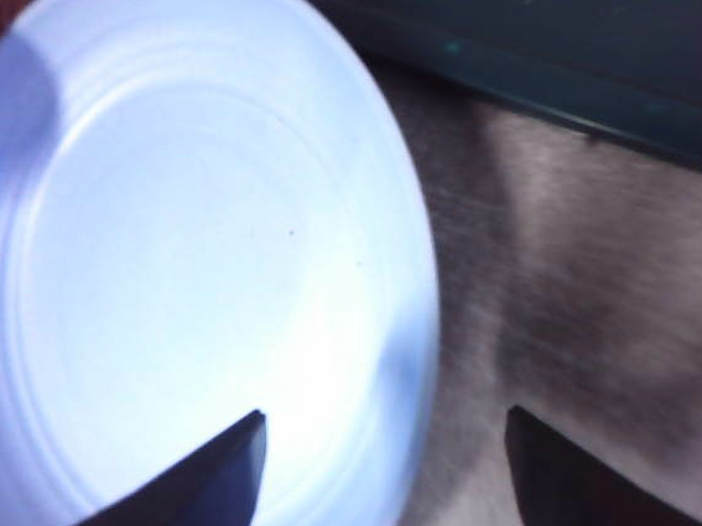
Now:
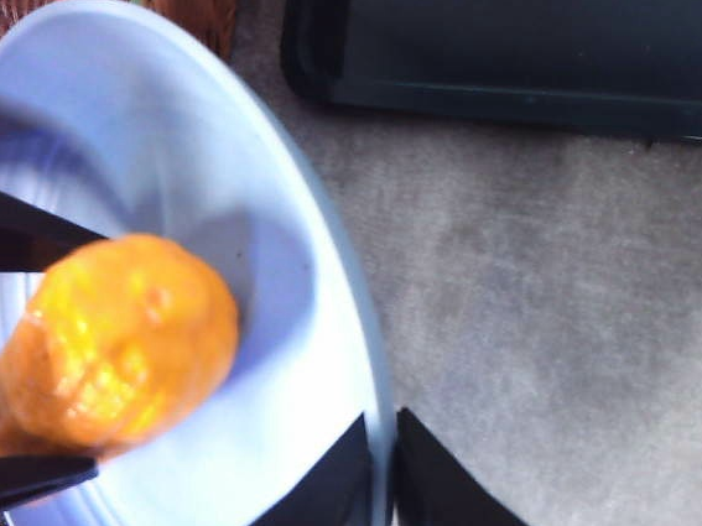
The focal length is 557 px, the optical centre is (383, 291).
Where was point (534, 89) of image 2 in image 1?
[463, 31]
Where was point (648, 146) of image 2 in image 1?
[591, 143]
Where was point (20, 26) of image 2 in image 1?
out of view
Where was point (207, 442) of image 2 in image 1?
out of view
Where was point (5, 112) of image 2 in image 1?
out of view
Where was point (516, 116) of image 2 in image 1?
[434, 64]
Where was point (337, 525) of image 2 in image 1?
on the gripper
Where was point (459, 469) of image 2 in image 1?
on the gripper
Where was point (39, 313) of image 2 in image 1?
out of view
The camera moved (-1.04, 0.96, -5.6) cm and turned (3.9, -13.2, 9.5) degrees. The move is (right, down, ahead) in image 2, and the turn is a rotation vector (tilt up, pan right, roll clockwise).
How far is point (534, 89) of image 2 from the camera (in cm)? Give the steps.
In image 1: (463, 31)
Lens distortion: small
Without the rotation = (463, 31) rotated by (-3.9, 13.2, -9.5) degrees = (552, 43)
Parallax in y = 43 - 89 = -46 px
Pixels from centre = 43 - 291 = -248 px
Depth = (focal length × move down - pixels from centre × move ahead) / parallax = (557 × 0.96 - (-248) × (-5.6)) / (-46) = (534.72 - 1388.8) / (-46) = -854.08 / (-46) = 18.6 cm
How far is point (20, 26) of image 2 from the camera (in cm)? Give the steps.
In image 1: out of view, so can't triangulate
Depth by eye ≈ 13.0 cm
